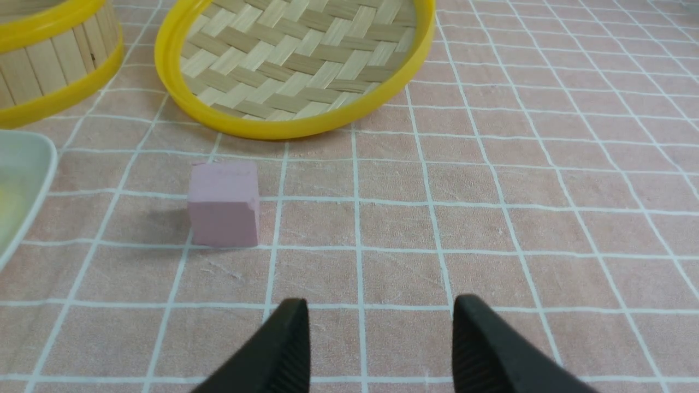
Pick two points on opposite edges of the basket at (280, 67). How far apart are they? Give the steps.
Actual size ≈ 20.2 cm
Edges: (158, 69), (418, 69)
Apparent size = 418 - 158 = 260 px
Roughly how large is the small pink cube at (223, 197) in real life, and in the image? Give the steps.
Actual size ≈ 4.8 cm
Edges: (223, 162), (223, 246)
Apparent size = 246 - 162 = 84 px
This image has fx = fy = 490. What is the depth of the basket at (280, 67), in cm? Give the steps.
Depth = focal length × actual size / apparent size = 490 × 20.2 / 260 = 38.1 cm
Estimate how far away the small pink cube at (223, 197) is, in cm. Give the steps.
Depth = focal length × actual size / apparent size = 490 × 4.8 / 84 = 28.0 cm
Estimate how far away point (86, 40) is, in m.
0.37
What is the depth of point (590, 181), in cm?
34.6
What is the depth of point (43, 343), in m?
0.23
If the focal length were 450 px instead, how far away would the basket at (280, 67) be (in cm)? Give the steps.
Depth = focal length × actual size / apparent size = 450 × 20.2 / 260 = 35.0 cm
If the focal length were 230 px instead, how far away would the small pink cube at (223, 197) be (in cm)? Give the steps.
Depth = focal length × actual size / apparent size = 230 × 4.8 / 84 = 13.1 cm
